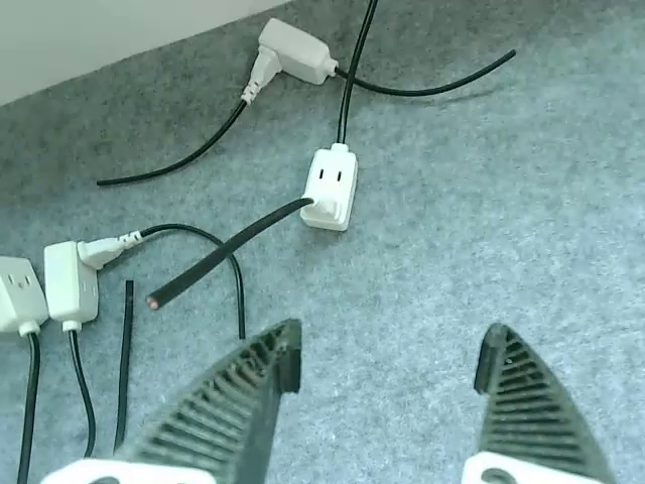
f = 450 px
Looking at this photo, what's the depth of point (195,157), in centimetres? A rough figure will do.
33 centimetres
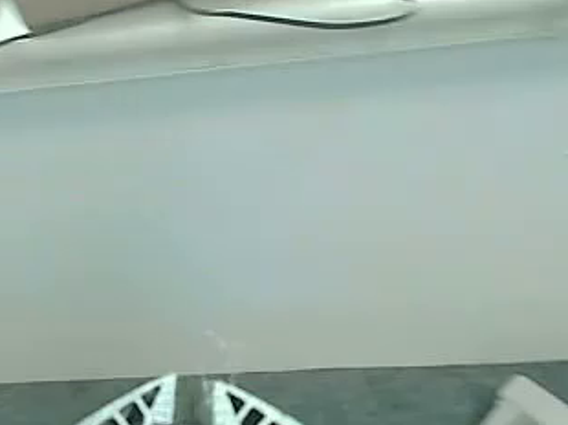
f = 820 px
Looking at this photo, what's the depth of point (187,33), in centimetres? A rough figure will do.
37 centimetres
